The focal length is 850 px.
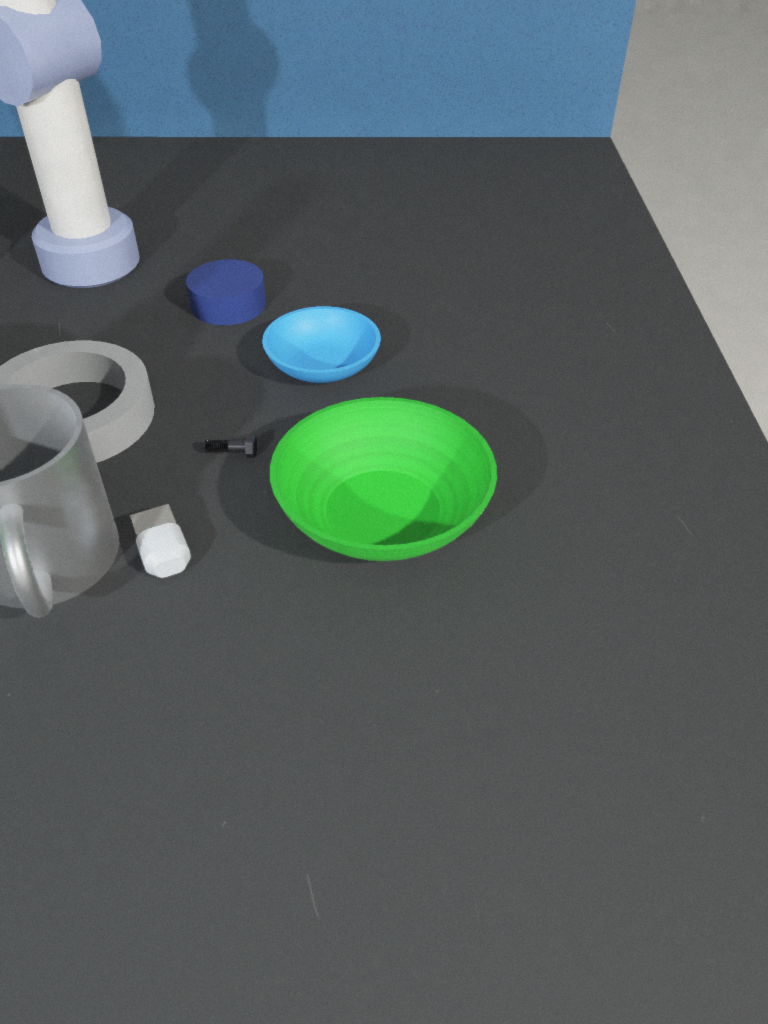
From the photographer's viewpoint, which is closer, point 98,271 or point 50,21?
point 50,21

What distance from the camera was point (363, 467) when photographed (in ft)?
1.67

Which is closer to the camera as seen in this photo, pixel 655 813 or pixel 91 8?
pixel 655 813

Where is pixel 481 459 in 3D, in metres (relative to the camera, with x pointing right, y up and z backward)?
(0.055, 0.029, -0.477)

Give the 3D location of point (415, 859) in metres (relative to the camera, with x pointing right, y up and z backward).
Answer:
(0.013, -0.142, -0.348)

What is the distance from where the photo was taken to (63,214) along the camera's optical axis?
2.079ft

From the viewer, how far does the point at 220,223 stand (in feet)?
2.43

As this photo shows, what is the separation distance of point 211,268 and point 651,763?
467mm

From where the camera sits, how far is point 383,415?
1.668ft

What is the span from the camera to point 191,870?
1.128ft

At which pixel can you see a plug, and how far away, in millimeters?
(160, 541), 448 millimeters

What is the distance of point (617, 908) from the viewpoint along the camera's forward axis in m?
0.33

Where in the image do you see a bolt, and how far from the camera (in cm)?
(233, 446), 51.7 cm

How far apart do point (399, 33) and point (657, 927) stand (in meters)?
0.83

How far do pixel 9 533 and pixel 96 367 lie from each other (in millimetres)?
221

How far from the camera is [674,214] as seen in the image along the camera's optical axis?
2196 millimetres

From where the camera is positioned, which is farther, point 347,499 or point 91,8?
point 91,8

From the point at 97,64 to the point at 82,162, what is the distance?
0.07 metres

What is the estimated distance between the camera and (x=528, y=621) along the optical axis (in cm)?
43.5
